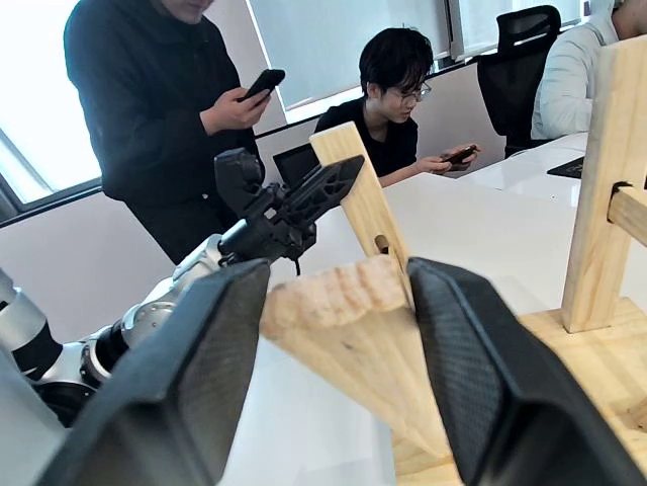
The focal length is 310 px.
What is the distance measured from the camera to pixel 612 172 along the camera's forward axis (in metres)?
0.199

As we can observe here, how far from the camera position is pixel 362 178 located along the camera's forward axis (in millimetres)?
244

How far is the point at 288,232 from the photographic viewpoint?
25.3cm

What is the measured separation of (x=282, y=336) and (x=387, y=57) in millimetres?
1000

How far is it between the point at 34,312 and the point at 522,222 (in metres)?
0.672

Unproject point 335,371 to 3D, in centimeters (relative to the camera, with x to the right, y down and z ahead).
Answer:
(0.2, 4.1, 10.9)

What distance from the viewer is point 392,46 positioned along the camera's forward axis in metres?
0.870

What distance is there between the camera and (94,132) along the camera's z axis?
28.90 inches

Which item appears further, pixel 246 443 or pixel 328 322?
pixel 246 443

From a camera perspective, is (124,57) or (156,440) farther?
(124,57)

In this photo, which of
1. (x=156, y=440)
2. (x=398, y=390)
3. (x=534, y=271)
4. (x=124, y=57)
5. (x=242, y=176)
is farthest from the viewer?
(x=124, y=57)

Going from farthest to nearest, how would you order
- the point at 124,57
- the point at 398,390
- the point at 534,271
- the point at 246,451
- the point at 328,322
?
the point at 124,57, the point at 534,271, the point at 246,451, the point at 398,390, the point at 328,322

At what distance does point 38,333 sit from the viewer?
0.965 ft

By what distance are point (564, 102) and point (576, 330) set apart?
907 millimetres

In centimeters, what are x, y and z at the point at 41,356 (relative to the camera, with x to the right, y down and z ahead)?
(-27.7, 9.6, 29.3)

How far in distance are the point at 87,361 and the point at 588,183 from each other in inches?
17.95

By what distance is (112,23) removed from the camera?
0.706 metres

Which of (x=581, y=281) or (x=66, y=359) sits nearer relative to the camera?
(x=581, y=281)

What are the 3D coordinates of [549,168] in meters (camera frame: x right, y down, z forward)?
(0.498, -0.200, 0.698)

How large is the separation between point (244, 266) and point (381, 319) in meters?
0.045

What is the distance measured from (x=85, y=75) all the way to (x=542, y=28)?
1.663 m

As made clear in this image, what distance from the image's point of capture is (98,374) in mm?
299

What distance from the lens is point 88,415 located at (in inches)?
1.99
